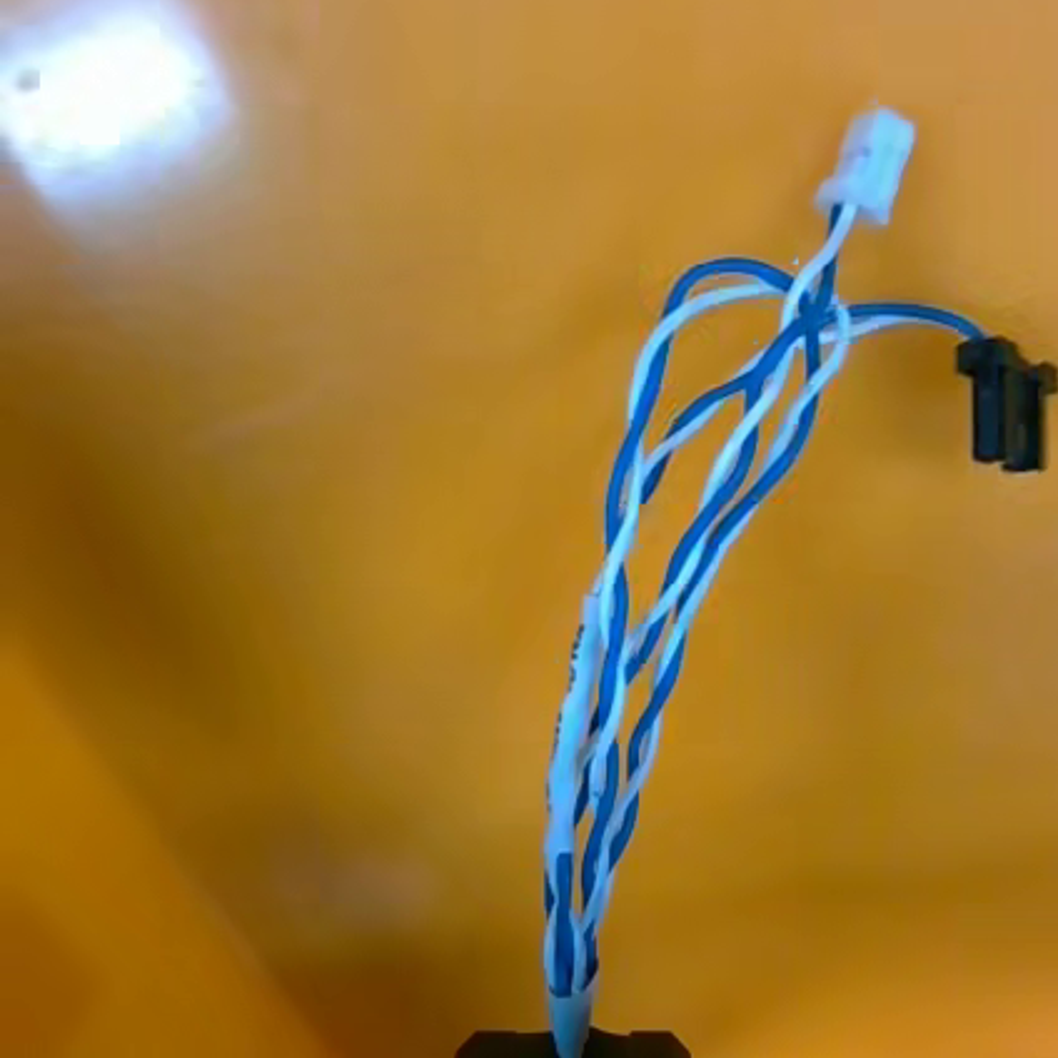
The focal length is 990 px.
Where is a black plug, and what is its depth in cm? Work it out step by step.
Position in the image: (1011, 400)
Endpoints: (1006, 340), (1006, 470)
Apparent span = 470 - 340 = 130 px
True span ≈ 1.3 cm
Depth = focal length × true span / apparent span = 990 × 1.3 / 130 = 9.9 cm
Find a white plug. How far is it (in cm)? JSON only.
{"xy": [869, 163], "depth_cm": 8.7}
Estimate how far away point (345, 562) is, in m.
0.117
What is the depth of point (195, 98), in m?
0.094
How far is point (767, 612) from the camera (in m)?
0.114
